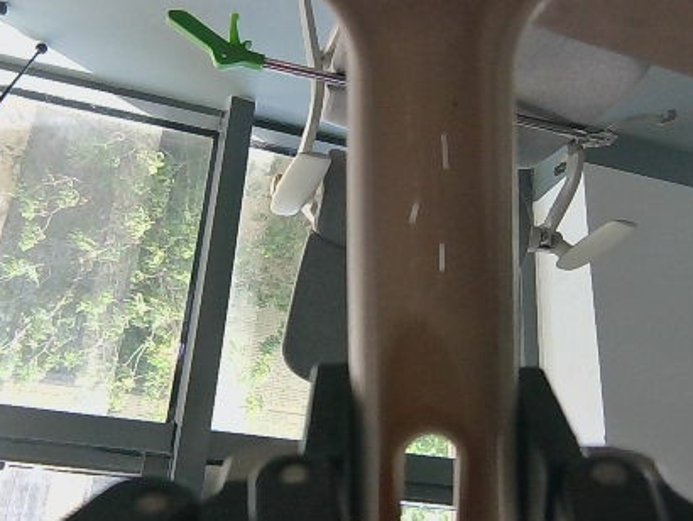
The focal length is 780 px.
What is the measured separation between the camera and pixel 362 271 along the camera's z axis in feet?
0.46

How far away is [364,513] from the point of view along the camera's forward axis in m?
0.14

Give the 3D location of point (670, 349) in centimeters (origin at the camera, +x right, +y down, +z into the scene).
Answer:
(76.8, 21.0, 184.1)

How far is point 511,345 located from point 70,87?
2128 mm

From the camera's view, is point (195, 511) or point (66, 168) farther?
point (66, 168)

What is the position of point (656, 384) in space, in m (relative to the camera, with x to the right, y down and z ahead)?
(0.718, 0.288, 1.802)

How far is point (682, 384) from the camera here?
1.82 metres

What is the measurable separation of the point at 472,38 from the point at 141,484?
9.3 centimetres

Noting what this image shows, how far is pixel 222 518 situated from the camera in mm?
108

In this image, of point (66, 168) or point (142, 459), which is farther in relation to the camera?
point (66, 168)

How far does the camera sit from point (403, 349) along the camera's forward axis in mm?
139

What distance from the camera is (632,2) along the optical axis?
1.654ft

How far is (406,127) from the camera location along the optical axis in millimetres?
140

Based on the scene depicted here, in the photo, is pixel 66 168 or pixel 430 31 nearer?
pixel 430 31

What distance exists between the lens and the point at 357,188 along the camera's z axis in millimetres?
143

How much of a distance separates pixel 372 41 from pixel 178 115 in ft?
6.73

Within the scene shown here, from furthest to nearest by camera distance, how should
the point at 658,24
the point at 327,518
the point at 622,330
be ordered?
the point at 622,330, the point at 658,24, the point at 327,518

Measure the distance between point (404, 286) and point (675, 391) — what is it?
1858mm

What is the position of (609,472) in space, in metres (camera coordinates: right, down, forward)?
(0.035, 0.028, 0.105)

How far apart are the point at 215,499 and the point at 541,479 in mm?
49

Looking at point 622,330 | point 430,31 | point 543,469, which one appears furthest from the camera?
point 622,330

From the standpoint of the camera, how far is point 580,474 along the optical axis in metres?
0.10
